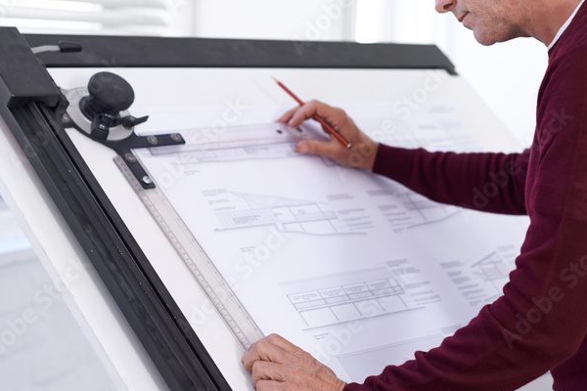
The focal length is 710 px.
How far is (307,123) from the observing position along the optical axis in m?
1.25

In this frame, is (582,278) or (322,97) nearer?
(582,278)

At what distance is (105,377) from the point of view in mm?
1735

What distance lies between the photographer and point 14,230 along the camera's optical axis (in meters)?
1.55

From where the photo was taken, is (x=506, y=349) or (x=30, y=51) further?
(x=30, y=51)

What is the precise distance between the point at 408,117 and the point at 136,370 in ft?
2.71

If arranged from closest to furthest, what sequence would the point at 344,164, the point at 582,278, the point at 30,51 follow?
the point at 582,278
the point at 30,51
the point at 344,164

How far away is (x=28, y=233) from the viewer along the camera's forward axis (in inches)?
33.0

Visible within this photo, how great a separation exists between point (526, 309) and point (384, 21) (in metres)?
2.28

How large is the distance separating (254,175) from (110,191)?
246mm

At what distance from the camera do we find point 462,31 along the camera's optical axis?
8.71ft

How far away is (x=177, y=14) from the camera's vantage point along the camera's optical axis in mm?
2016

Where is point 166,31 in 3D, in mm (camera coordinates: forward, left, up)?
(2003, 361, 466)

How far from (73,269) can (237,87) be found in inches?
19.7

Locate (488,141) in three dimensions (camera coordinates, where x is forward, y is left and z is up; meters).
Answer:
(1.48, -0.40, 0.11)

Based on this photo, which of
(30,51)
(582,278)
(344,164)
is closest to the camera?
(582,278)

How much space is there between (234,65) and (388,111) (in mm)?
333

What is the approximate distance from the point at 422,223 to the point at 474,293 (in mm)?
144

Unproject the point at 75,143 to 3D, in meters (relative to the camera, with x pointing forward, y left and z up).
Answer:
(0.97, 0.30, 0.07)

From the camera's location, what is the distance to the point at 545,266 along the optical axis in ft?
2.44

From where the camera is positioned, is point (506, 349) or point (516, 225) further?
point (516, 225)

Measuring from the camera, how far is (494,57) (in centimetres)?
253

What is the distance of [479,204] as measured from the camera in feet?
4.13
